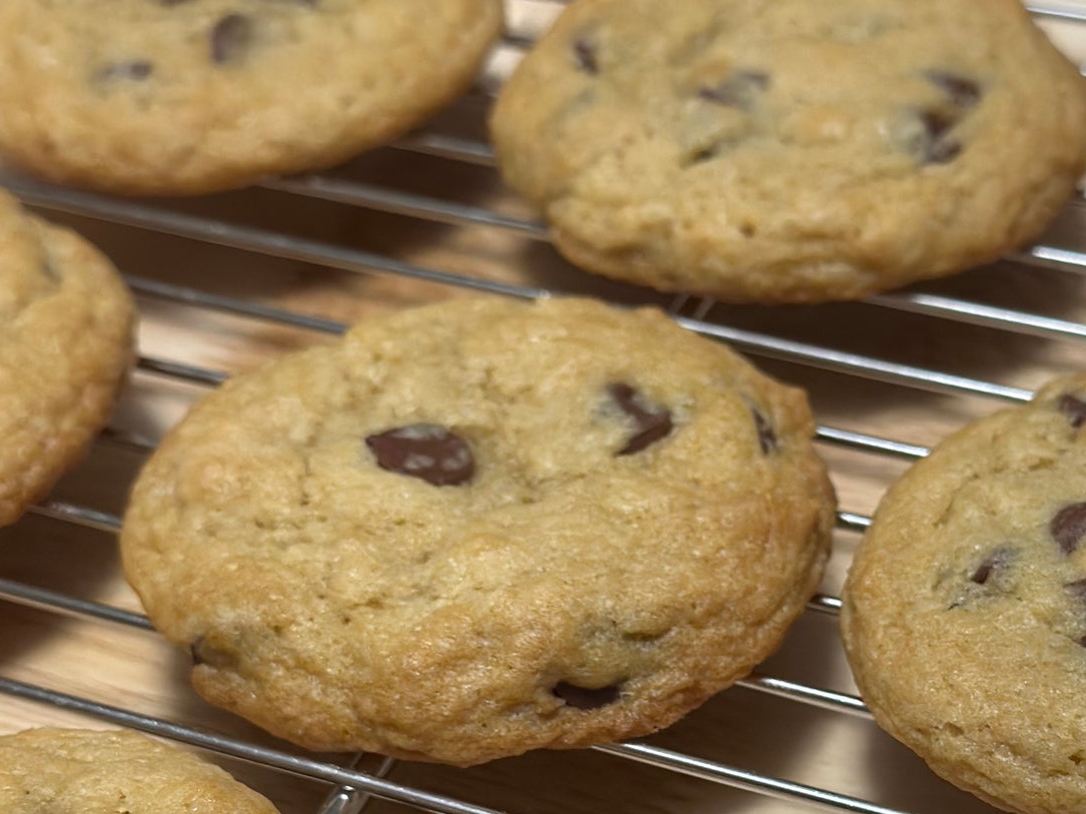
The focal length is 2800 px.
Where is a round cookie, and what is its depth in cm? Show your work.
Pixel: (481, 529)
Endpoints: (128, 563), (832, 500)
Apparent size = sqrt((832 - 128)^2 + (563 - 500)^2) = 707 px
Actual size: about 7.0 cm
Distance = focal length * actual size / apparent size = 2800 * 7.0 / 707 = 27.7 cm
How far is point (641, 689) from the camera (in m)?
0.271
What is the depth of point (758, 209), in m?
0.306
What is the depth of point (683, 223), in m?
0.309
